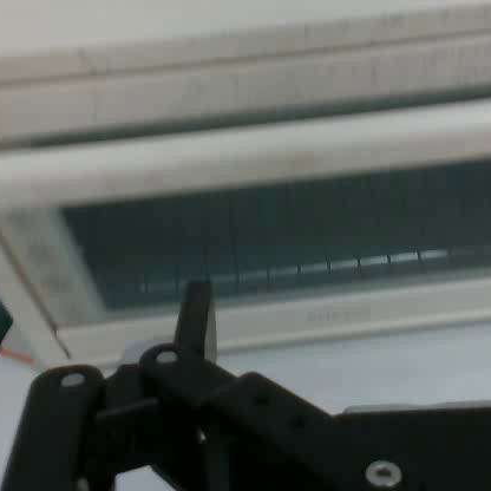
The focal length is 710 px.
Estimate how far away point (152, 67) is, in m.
0.30
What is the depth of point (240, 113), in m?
0.32
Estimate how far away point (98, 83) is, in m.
0.30
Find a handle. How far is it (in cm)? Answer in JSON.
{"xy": [214, 159], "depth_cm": 28.9}
